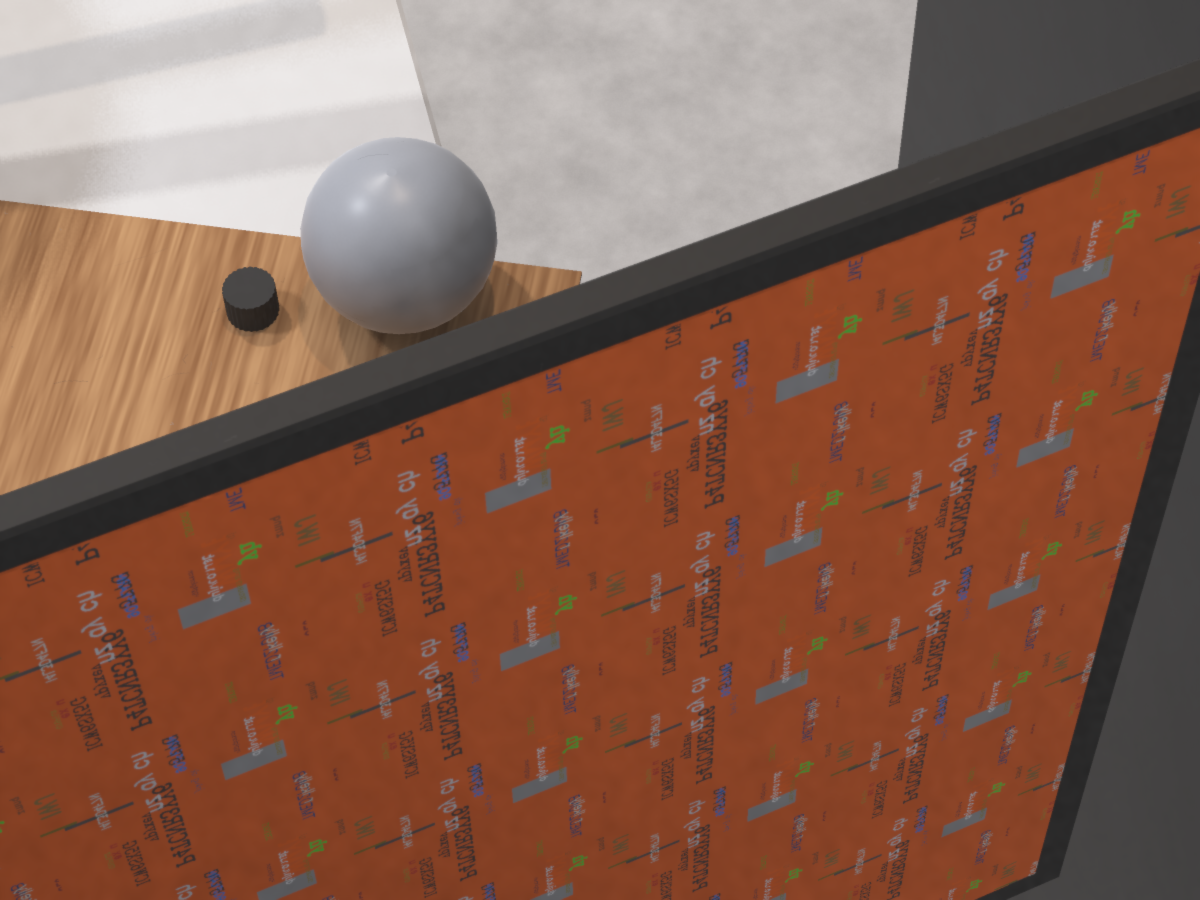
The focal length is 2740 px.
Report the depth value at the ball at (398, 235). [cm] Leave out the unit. 87.9
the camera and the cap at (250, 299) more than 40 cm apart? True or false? true
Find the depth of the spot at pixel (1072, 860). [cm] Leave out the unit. 141.4
